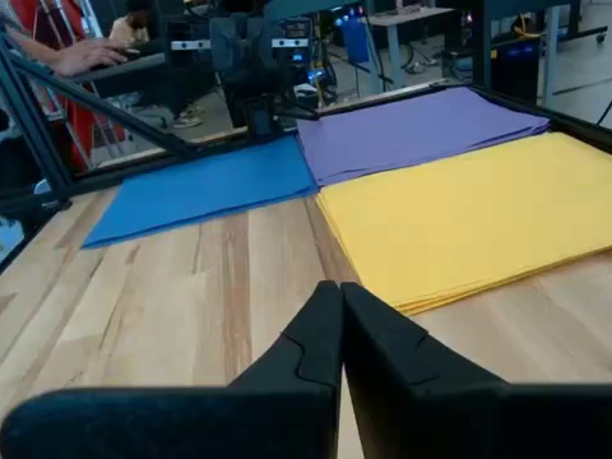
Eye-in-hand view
Input: Is pixel (12, 427) farther from the camera than pixel (75, 268), or is it the other way around?
Output: pixel (75, 268)
Input: Is pixel (323, 174) farther from the camera than pixel (250, 309), or is it the other way around?
Output: pixel (323, 174)
Input: Is pixel (539, 250) farther from the camera than pixel (77, 219), or is it the other way around?
Output: pixel (77, 219)
Input: What's the depth to pixel (431, 202) (inches)?
Output: 17.0
Input: What's the 3D distance pixel (77, 219) to pixel (323, 174) (inches)?
Output: 14.8
Input: I need the actual distance from pixel (250, 309) to pixel (75, 268), not the on-screen one. (Unit: inches)
Output: 10.3
